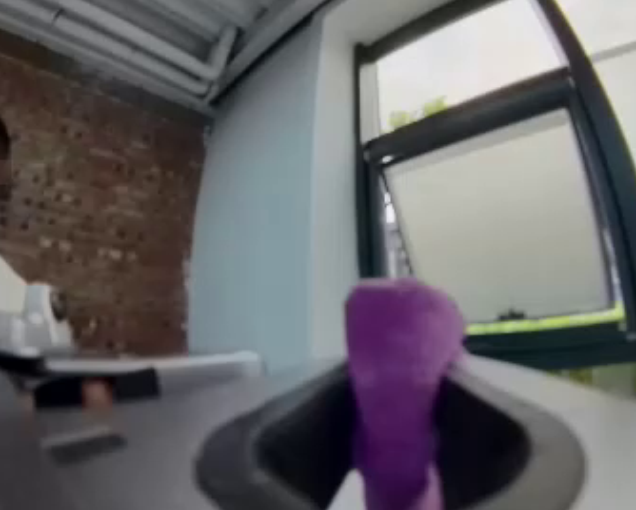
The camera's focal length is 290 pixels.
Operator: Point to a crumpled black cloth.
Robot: Can't see any crumpled black cloth
